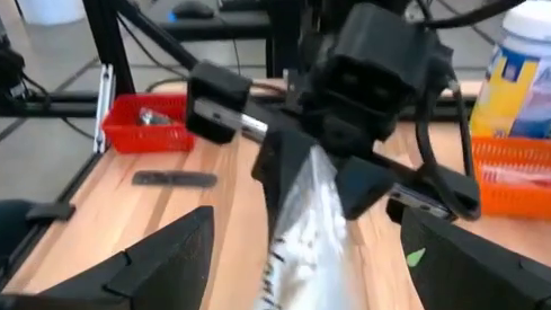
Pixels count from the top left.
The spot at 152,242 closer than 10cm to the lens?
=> yes
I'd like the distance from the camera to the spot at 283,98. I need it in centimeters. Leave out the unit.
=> 72
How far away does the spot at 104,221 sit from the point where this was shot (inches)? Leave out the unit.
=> 19
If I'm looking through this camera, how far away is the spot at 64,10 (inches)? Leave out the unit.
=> 151
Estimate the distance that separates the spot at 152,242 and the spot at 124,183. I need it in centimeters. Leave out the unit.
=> 50
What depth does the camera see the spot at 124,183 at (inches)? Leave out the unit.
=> 21
